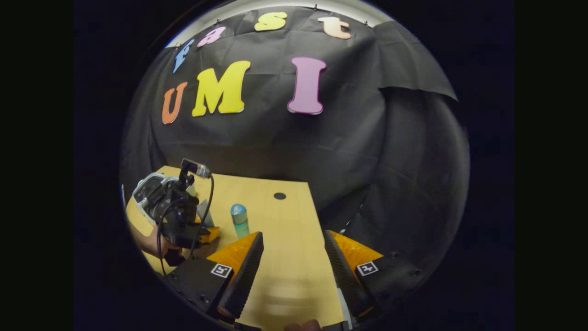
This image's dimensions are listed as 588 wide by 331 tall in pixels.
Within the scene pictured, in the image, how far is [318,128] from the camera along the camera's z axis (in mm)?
702

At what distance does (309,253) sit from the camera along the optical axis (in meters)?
0.377

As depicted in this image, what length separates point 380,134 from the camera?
2.450 feet

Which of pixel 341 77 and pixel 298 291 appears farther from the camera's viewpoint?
pixel 341 77

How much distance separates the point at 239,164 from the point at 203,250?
55.2cm

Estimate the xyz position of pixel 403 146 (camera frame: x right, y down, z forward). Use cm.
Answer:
(60.5, -20.3, 63.1)

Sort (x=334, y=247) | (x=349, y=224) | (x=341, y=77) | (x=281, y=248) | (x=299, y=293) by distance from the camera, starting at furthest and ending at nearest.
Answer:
(x=349, y=224) → (x=341, y=77) → (x=281, y=248) → (x=299, y=293) → (x=334, y=247)

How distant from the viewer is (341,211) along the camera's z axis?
95.5 centimetres

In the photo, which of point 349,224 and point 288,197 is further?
point 349,224

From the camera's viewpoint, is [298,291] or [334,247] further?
[298,291]

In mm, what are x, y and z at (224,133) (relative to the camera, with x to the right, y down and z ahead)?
(-341, -269, 691)

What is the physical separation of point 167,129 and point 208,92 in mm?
357

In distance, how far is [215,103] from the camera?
24.39 inches

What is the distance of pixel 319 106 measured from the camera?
0.649 meters

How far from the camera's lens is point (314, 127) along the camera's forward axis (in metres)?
0.699

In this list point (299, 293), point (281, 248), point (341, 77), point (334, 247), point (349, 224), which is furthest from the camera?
point (349, 224)

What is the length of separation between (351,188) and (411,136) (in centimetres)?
50.8

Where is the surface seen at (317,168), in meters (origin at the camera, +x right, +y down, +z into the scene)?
(0.145, -0.066, 0.800)

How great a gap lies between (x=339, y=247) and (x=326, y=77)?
2.664 feet

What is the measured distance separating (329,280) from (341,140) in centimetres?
70.9

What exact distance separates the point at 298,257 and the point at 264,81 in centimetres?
82.4

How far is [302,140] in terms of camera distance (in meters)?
0.727

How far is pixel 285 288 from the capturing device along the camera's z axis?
0.264 m
